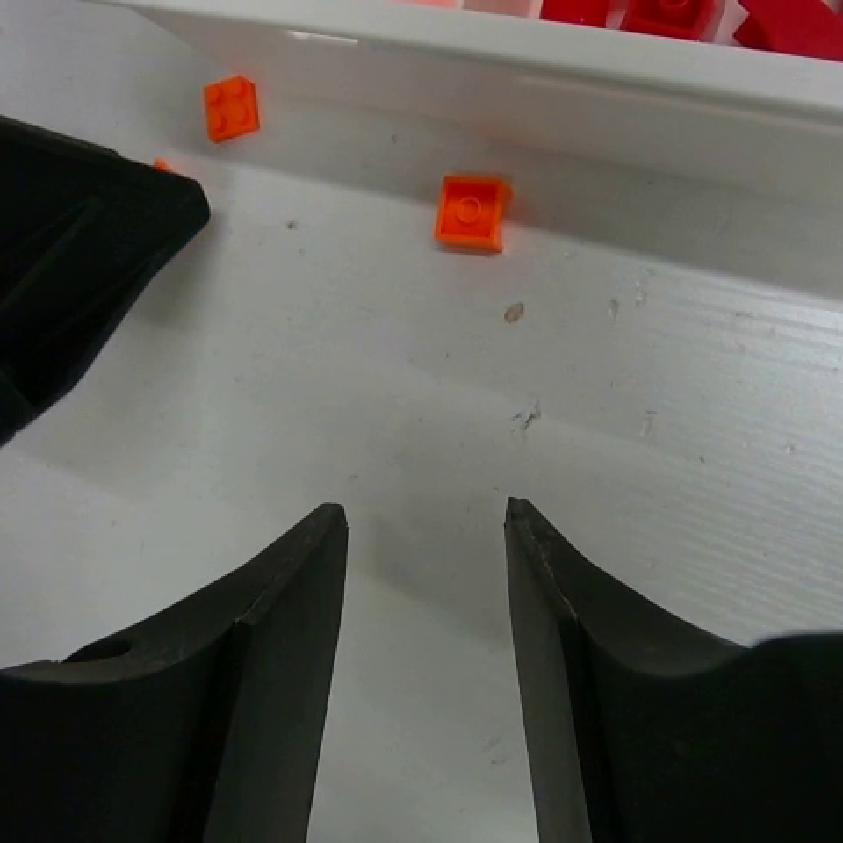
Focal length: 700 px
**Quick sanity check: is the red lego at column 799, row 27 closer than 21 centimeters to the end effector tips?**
yep

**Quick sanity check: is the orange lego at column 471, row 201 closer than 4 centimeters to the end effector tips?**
nope

